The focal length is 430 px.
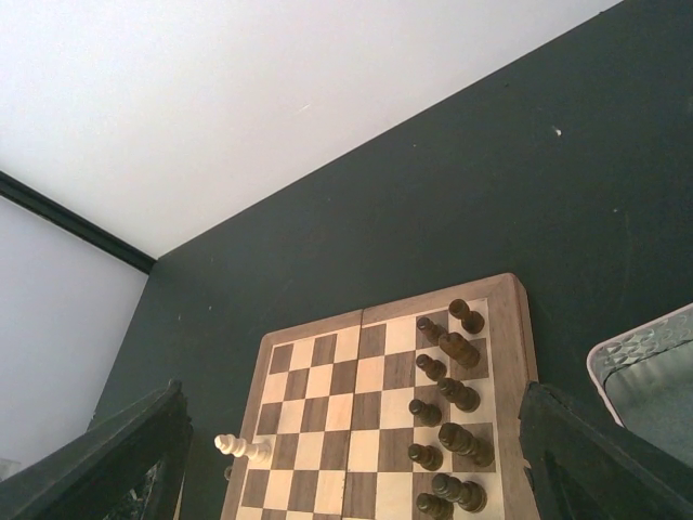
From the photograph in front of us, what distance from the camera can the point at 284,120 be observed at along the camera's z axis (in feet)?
2.069

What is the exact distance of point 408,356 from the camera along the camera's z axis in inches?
13.62

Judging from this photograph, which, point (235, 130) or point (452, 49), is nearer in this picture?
point (452, 49)

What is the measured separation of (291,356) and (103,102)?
49.8 cm

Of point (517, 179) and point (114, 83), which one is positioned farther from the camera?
point (114, 83)

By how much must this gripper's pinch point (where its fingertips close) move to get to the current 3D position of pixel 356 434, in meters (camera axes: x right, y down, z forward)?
(0.009, 0.106, 0.243)

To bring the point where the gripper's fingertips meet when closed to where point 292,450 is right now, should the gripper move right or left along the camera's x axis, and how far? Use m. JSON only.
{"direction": "left", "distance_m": 0.046}

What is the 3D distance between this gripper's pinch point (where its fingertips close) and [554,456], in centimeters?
4.1

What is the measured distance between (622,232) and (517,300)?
0.310ft

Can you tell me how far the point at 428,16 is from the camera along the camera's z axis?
1.623 feet

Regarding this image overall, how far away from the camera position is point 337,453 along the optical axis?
0.340 m

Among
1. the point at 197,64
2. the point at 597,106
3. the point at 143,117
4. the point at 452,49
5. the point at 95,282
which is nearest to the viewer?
the point at 597,106

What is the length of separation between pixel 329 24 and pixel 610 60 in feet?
1.016

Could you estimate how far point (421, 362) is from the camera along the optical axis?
307 millimetres

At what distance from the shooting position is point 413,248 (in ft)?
1.453

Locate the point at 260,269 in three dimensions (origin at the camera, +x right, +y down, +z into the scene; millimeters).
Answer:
(-119, 11, 618)

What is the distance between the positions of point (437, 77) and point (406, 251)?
26.2cm

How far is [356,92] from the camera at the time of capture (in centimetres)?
58.3

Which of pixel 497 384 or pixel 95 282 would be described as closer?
pixel 497 384

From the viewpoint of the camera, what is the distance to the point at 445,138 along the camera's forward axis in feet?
1.665

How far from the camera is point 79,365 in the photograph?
0.798 meters

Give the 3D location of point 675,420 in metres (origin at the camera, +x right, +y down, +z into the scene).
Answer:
(0.189, 0.091, 0.238)

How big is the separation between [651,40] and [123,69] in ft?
2.061

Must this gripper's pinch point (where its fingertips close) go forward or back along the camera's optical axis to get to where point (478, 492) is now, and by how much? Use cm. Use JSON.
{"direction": "forward", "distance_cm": 15.8}

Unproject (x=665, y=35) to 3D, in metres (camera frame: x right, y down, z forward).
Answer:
(0.296, -0.207, 0.385)

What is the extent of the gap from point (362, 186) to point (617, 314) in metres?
0.348

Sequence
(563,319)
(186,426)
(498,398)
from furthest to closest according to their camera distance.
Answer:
(563,319), (498,398), (186,426)
